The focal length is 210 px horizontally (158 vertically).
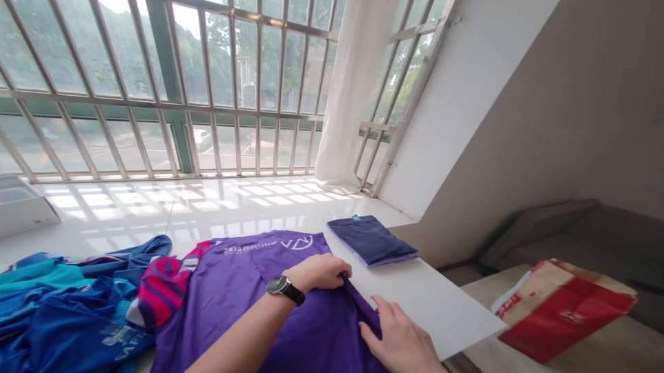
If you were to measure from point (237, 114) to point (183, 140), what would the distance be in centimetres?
32.1

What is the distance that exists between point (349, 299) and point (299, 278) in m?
0.145

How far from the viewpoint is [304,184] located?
3.837ft

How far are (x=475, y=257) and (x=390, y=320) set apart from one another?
1.263 metres

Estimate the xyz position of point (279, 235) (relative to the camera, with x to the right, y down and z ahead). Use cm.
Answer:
(-14.8, 18.3, 57.7)

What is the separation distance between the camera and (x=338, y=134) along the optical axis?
42.99 inches

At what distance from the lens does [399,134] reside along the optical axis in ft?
3.168

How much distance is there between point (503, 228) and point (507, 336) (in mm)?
742

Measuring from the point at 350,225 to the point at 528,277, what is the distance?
0.553 metres

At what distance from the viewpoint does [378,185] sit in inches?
42.51

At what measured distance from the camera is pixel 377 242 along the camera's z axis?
556 mm

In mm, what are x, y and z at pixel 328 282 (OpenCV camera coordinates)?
(-6, 222, 357)

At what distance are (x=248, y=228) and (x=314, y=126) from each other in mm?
978

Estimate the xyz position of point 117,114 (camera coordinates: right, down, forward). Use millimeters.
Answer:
(-857, -379, 789)

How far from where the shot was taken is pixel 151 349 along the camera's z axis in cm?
24.4

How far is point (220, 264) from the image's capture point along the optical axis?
0.436 m

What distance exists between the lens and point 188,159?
1037 millimetres

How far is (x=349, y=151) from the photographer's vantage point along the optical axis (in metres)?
1.135
